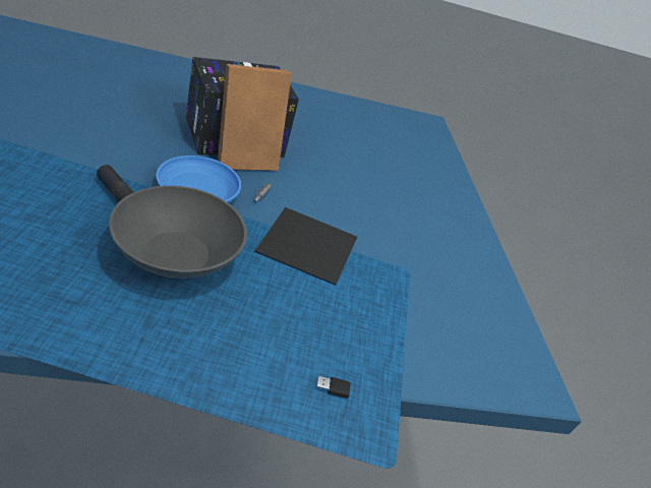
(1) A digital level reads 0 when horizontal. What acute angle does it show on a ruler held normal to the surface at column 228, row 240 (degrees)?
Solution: 44 deg
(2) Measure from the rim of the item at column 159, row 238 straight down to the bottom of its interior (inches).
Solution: 1.6 in
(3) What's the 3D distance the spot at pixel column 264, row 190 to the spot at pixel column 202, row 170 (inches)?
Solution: 3.5 in
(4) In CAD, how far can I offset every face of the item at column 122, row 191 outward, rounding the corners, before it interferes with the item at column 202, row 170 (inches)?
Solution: 1.3 in
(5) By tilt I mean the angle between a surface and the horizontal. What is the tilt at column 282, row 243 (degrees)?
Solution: 0 deg
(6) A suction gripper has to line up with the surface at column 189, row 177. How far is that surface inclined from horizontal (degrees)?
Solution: 1 deg
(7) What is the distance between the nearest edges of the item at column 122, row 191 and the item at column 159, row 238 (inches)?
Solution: 1.0 in
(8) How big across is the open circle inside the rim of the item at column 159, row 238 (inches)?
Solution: 5.4 in
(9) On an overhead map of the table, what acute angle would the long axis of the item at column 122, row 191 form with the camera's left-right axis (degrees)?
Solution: 48 deg
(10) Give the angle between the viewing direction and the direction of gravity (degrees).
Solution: 52 deg
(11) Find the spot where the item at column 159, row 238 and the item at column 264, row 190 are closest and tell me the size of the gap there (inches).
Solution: 3.3 in
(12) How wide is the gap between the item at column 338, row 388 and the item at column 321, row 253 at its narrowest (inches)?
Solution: 5.4 in
